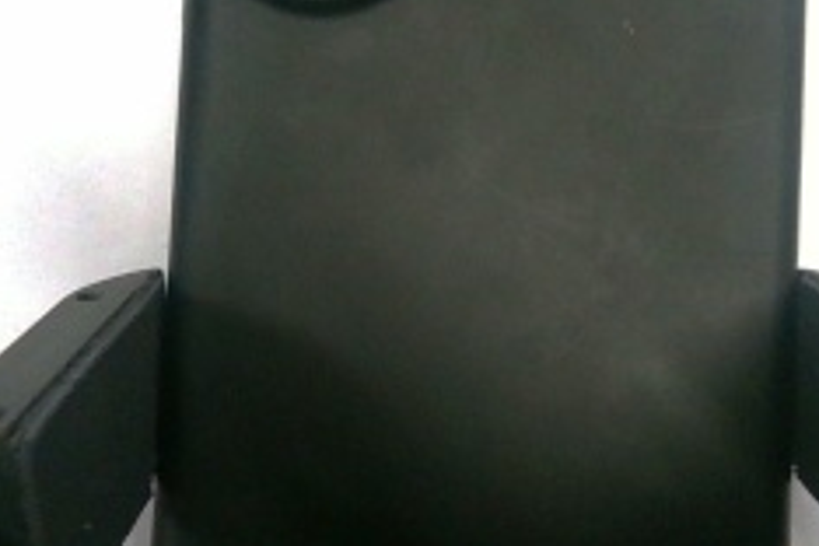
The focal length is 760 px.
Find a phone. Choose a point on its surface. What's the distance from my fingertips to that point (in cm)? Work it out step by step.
Where the fingertips would meet: pixel (460, 334), depth ~ 11.2 cm
Phone: pixel (470, 449), depth ~ 8.1 cm
Forward = object depth - fingertip depth = 8.1 - 11.2 = -3.1 cm
Right of the fingertips ~ -0.1 cm
Down from the fingertips ~ 1.0 cm
Total distance = sqrt(forward**2 + right**2 + down**2) = sqrt((-3.1)**2 + (-0.1)**2 + 1.0**2) = 3.3 cm
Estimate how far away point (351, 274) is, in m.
0.082
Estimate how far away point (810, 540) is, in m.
0.092
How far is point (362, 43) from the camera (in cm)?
8.2
